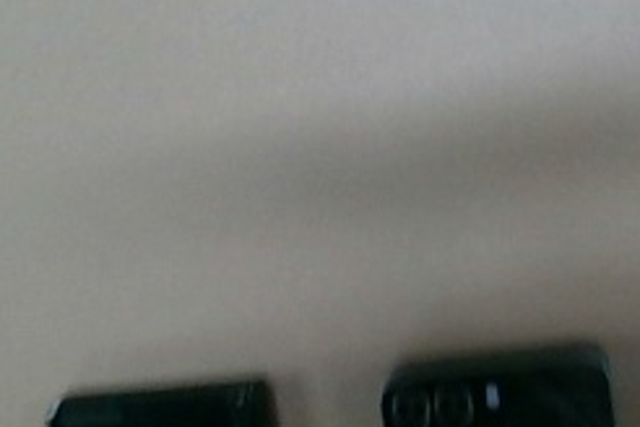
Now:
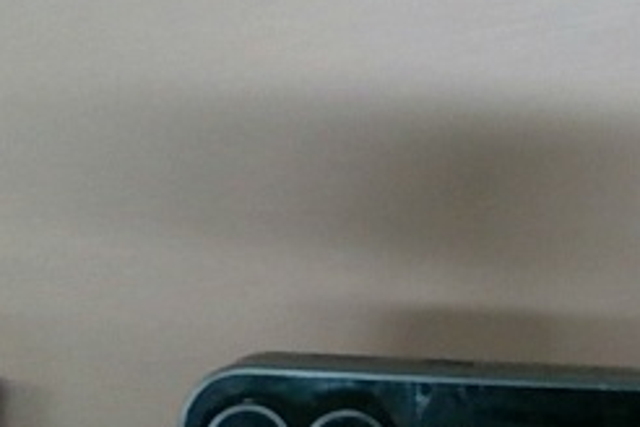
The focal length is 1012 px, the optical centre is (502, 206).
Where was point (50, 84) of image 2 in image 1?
[246, 159]
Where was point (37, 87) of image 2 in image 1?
[238, 163]
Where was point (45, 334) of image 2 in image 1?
[287, 331]
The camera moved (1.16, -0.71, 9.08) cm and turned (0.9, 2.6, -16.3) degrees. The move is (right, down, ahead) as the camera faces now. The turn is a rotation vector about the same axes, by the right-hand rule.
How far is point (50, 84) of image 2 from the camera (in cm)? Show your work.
Match in image 1: (246, 159)
Lens distortion: small
With the camera's turn undone = (246, 159) rotated by (-0.9, -2.6, 16.3) degrees = (219, 97)
Shift in x = 219 - 50 = 169 px
Pixels from centre = 219 - 502 = -283 px
Depth = (focal length · move right - pixels from centre · move ahead) / shift = (1012 · 1.16 - (-283) · 9.08) / 169 = (1173.92 - (-2569.64)) / 169 = 3743.56 / 169 = 22.2 cm
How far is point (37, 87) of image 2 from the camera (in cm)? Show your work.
Match in image 1: (238, 163)
Lens distortion: small
With the camera's turn undone = (238, 163) rotated by (-0.9, -2.6, 16.3) degrees = (210, 99)
Shift in x = 210 - 37 = 173 px
Pixels from centre = 210 - 502 = -292 px
Depth = (focal length · move right - pixels from centre · move ahead) / shift = (1012 · 1.16 - (-292) · 9.08) / 173 = (1173.92 - (-2651.36)) / 173 = 3825.28 / 173 = 22.1 cm
